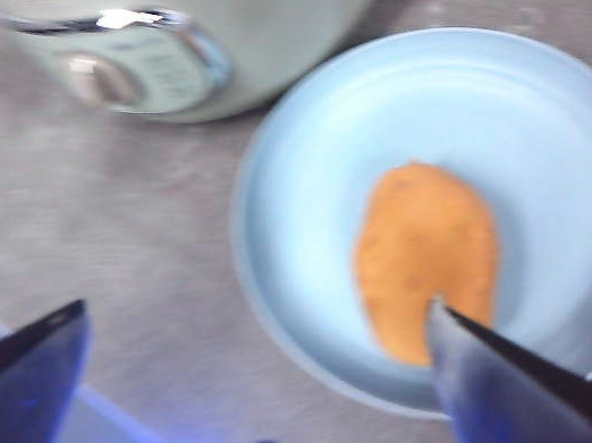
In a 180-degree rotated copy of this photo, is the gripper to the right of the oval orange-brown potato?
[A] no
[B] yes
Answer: [B]
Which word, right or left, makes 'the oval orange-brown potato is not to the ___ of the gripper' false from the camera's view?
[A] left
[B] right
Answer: [B]
